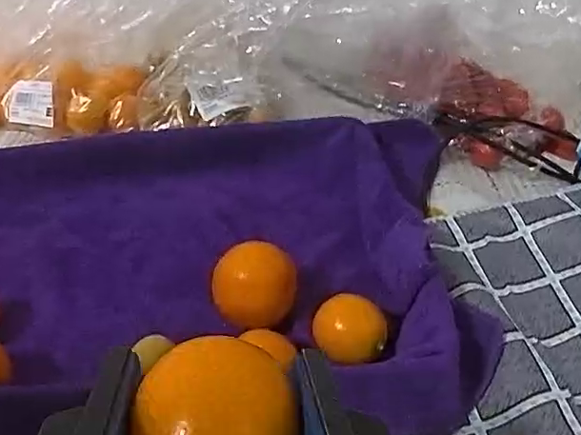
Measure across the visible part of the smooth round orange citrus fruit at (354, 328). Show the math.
Actual span: about 3.4 cm
Edges: (311, 328), (387, 328)
Apparent span = 387 - 311 = 76 px
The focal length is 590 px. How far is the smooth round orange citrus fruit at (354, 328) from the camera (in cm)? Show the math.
Depth = focal length * actual span / apparent span = 590 * 3.4 / 76 = 26.4 cm
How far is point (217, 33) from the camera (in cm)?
41.2
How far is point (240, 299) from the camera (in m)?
0.271
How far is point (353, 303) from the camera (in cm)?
25.5
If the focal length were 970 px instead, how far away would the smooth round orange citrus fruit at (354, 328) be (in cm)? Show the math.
Depth = focal length * actual span / apparent span = 970 * 3.4 / 76 = 43.4 cm
